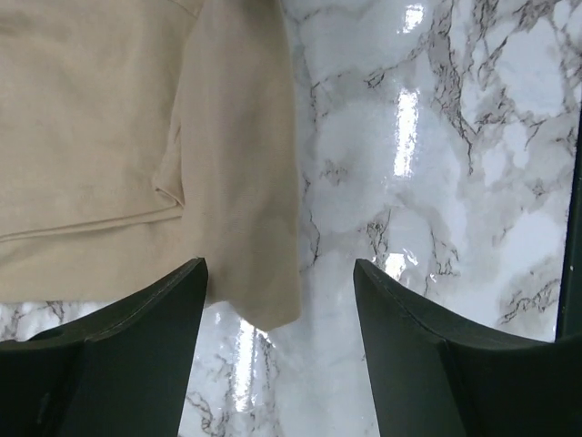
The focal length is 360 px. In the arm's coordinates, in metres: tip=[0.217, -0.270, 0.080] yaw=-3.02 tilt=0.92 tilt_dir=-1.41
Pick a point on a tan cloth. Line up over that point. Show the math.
Tan cloth: at (148, 127)
Where the gripper would land: (281, 264)
Gap right in the image ≈ -0.082 m
Gap up in the image ≈ 0.080 m
Image right, in the arm's axes = (cos(yaw), sin(yaw)) = (cos(-3.02), sin(-3.02)) = (-0.993, -0.121)
Image up, in the arm's axes = (-sin(yaw), cos(yaw)) = (0.121, -0.993)
Move = gap right × image right + gap up × image up = -0.082 × (-0.993, -0.121) + 0.080 × (0.121, -0.993) = (0.091, -0.070) m
Target = tip + move = (0.217, -0.270) + (0.091, -0.070) = (0.308, -0.340) m
Distance to move = √(0.091² + (-0.070)²) = 0.115 m
Lined up already (within 0.02 m)? 0.115 ≥ 0.02, so no
